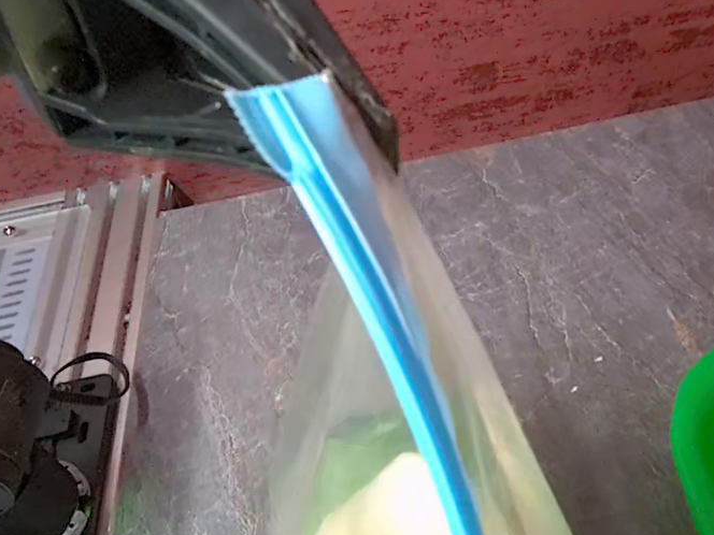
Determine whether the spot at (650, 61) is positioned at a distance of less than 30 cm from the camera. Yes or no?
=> no
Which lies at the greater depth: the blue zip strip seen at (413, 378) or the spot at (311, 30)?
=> It's the spot at (311, 30).
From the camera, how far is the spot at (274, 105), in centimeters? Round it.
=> The spot at (274, 105) sits about 11 cm away.
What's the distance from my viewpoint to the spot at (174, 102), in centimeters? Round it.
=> 15 cm or so.
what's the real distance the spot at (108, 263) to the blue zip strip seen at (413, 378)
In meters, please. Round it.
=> About 0.62 m, straight-line.
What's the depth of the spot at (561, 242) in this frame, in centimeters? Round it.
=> Estimated at 57 cm.
